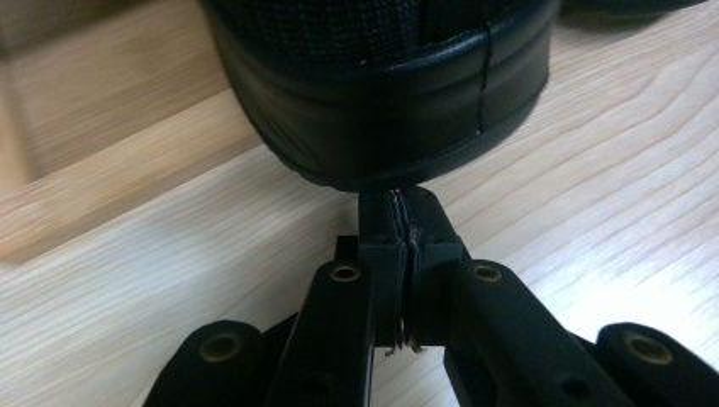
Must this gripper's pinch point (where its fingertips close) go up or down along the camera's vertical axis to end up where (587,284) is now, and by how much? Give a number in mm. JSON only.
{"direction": "down", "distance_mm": 19}

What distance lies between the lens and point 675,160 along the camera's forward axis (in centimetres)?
13.0

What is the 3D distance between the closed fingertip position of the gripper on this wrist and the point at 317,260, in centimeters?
2.9

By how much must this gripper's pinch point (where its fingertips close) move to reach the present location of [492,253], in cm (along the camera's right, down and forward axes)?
(3.5, 0.9, 1.0)

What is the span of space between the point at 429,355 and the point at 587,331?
0.051 m

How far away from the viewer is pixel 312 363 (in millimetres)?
52

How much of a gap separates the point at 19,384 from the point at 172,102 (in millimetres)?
105

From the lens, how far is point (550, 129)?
13.4 centimetres

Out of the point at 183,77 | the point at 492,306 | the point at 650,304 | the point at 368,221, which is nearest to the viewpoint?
the point at 492,306

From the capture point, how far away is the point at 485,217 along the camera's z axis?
127 mm

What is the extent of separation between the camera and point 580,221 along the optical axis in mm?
125

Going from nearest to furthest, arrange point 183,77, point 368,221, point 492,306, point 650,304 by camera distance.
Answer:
point 492,306, point 368,221, point 650,304, point 183,77

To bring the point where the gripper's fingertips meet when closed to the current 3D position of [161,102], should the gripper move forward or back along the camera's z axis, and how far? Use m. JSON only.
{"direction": "forward", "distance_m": 0.022}

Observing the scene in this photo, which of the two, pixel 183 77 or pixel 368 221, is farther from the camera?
pixel 183 77

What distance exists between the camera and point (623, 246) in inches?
4.82

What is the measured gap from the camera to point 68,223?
121 millimetres

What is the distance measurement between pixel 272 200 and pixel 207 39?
0.070 meters

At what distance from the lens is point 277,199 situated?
5.15 inches

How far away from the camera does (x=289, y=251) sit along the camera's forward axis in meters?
0.126

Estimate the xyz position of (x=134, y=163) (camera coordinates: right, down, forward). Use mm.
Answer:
(-77, -14, 125)

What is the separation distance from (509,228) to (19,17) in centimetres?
20.6

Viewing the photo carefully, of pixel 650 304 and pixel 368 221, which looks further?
pixel 650 304

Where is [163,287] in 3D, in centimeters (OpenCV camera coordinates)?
(-6.6, 2.8, 12.4)

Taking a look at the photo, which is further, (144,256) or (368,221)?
(144,256)

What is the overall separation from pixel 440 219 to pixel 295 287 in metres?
0.059

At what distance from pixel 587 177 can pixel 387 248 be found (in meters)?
0.092

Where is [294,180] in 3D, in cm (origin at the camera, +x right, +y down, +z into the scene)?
(-2.3, -0.8, 13.2)
